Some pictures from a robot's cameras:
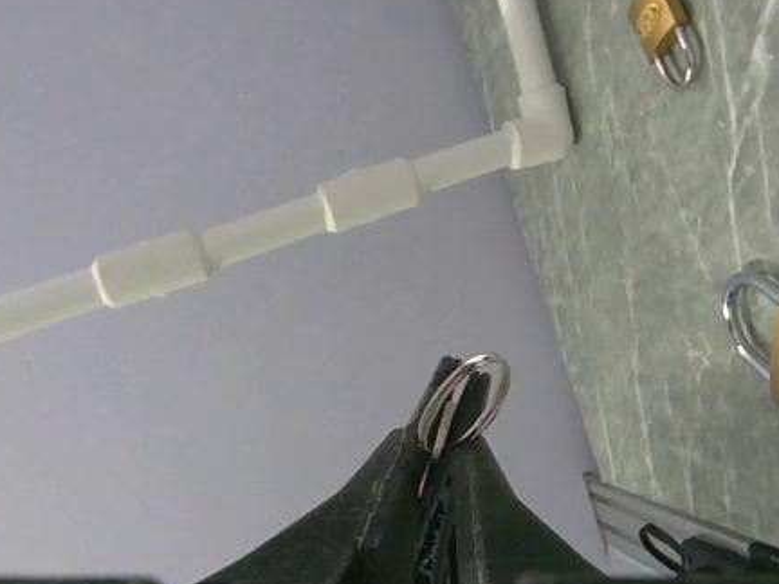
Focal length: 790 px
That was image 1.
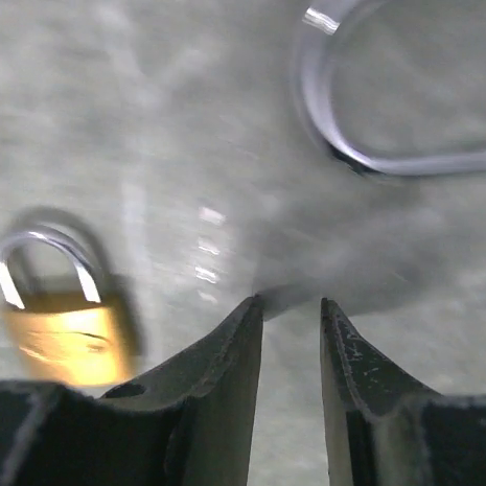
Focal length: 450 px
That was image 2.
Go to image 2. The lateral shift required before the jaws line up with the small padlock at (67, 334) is 7 cm left.
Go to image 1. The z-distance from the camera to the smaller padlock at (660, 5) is 39 cm.
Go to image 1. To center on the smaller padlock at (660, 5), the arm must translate right.
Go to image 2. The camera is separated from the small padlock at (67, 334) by 14 cm.
